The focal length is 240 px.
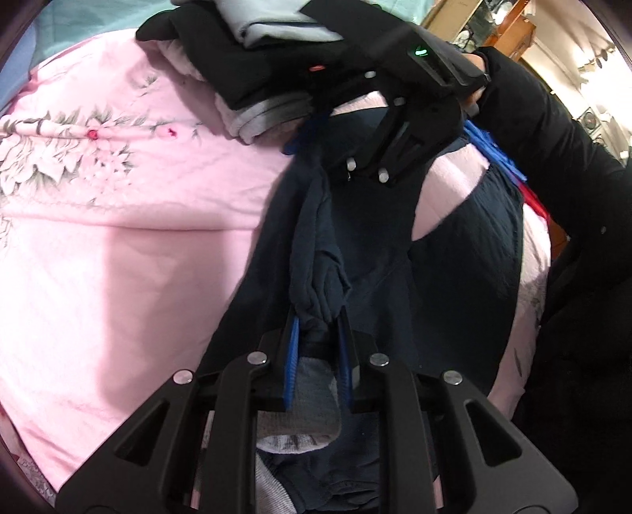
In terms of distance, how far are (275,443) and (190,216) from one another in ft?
0.50

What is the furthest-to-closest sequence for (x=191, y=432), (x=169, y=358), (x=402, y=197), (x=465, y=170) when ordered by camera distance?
1. (x=465, y=170)
2. (x=402, y=197)
3. (x=169, y=358)
4. (x=191, y=432)

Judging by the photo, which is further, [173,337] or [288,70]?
[288,70]

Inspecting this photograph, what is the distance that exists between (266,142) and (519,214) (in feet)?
1.58

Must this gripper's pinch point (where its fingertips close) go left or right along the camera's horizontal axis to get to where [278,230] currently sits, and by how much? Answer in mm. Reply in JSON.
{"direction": "left", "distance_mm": 25}

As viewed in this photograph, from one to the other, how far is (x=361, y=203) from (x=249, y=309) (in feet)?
0.40

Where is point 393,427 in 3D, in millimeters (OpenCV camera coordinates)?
(20, 45, 49)

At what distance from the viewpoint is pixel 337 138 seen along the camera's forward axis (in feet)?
0.74

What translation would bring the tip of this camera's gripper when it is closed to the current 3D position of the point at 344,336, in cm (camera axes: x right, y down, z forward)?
(1.2, 0.1, -3.3)

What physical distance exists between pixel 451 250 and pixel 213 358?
0.25 m

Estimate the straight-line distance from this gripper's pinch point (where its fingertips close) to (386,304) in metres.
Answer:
0.06

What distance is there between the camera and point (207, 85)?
20.4 cm

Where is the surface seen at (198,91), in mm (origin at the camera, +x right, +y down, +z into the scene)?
(-127, -173, 200)

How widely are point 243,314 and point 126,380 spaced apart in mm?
95

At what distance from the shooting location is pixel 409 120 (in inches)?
5.18

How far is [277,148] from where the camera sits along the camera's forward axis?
0.21 m

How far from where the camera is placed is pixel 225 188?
17.9 centimetres

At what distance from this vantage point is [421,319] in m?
0.19

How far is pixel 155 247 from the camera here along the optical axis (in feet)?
0.47

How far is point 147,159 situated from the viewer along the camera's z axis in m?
0.16

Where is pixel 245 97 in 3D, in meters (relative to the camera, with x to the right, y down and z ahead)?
(-0.052, -0.113, 0.148)

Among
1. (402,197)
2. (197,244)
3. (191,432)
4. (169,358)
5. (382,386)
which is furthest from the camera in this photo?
(402,197)

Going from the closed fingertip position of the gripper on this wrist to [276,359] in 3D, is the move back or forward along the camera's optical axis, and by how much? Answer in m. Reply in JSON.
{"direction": "back", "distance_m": 0.052}

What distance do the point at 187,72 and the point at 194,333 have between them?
0.794 ft

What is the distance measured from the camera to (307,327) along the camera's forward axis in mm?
110

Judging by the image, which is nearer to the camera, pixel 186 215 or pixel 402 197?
pixel 186 215

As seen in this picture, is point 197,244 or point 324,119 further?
point 324,119
